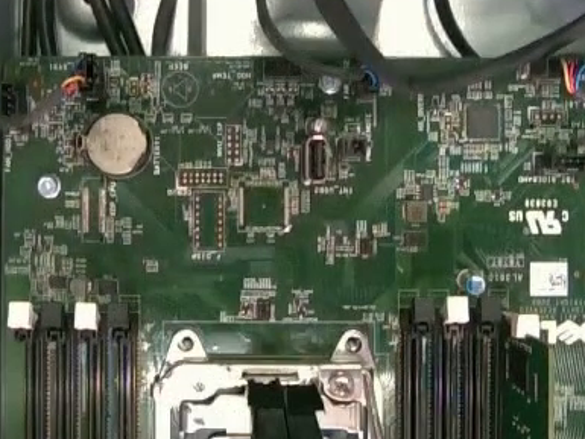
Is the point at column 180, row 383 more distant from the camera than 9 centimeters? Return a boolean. true
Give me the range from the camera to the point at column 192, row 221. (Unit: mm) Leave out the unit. 202
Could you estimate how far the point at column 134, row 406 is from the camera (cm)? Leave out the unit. 20.1
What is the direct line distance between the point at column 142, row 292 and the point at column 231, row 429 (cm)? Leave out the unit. 5.3
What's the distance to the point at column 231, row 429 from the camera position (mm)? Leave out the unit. 197
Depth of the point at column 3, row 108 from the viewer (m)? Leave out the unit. 0.189
